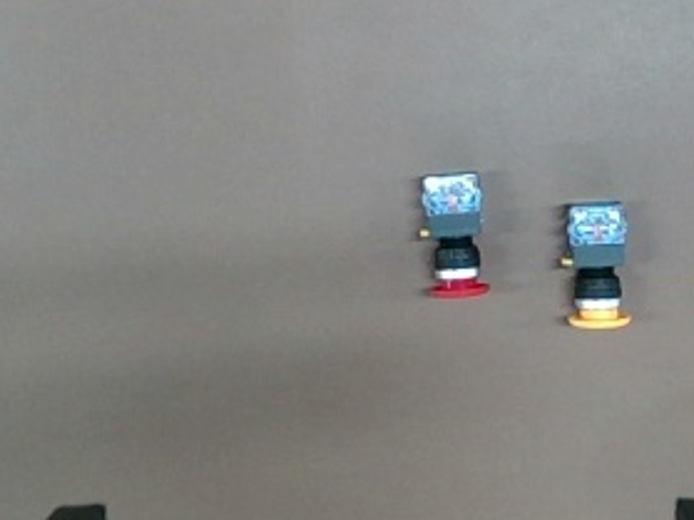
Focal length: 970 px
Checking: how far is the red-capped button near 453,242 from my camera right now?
0.591 metres
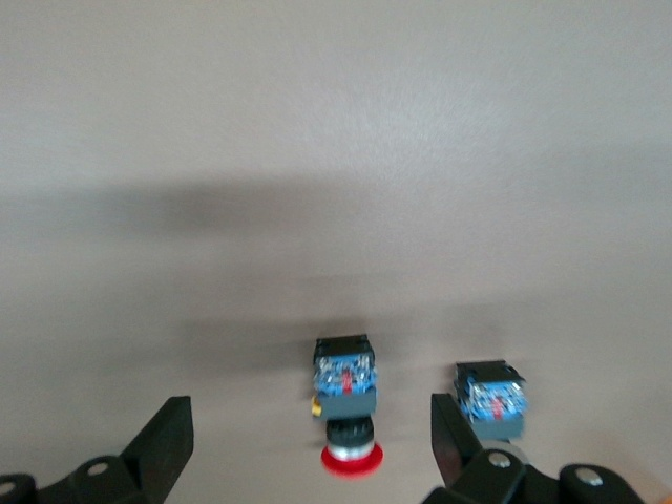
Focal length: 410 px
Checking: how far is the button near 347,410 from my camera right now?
0.228 metres
